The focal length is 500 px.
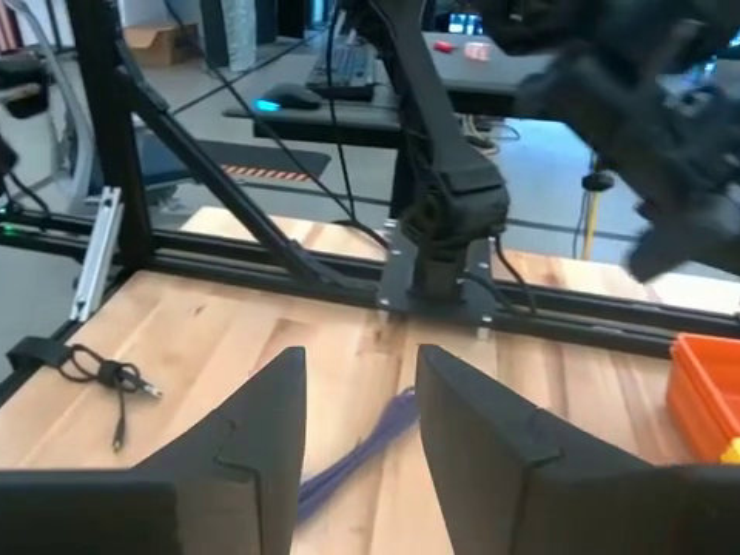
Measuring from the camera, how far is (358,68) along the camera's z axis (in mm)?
1133

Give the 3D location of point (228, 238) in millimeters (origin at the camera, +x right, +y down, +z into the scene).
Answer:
(-182, -50, 627)

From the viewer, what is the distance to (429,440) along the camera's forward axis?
9.8 centimetres

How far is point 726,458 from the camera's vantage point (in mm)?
367

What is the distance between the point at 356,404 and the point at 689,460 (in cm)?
27.7

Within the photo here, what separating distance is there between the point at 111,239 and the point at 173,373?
0.616ft

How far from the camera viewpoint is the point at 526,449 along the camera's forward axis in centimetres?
6.6

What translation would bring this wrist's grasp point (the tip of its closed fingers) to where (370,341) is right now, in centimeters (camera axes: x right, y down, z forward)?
(0.0, 4.7, 41.4)

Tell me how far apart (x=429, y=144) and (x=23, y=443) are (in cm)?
43.8

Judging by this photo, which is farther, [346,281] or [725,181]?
[346,281]

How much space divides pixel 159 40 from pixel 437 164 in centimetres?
470.4

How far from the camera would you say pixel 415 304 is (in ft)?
1.778

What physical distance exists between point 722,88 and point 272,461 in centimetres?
36.8

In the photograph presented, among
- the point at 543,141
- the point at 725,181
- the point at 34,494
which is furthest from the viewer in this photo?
the point at 543,141

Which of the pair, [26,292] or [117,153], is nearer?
[117,153]

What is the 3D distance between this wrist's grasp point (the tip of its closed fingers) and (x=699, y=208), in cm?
27.0

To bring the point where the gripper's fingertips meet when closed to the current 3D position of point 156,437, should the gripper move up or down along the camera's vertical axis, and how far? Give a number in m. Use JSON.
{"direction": "down", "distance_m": 0.113}

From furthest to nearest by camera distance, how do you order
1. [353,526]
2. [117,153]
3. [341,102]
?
[341,102] → [117,153] → [353,526]

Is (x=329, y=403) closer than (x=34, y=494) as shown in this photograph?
No

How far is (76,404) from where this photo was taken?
0.414 m

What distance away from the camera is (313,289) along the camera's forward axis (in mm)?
568

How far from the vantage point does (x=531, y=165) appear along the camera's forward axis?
3124mm

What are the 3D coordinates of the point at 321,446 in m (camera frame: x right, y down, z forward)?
(-0.041, 0.139, 0.409)

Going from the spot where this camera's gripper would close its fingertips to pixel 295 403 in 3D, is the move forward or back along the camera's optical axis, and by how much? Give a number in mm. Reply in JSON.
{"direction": "back", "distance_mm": 31}

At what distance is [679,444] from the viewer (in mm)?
449

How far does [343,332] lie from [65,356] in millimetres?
276

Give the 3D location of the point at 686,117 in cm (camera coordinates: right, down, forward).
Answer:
(19.1, -9.7, 32.4)
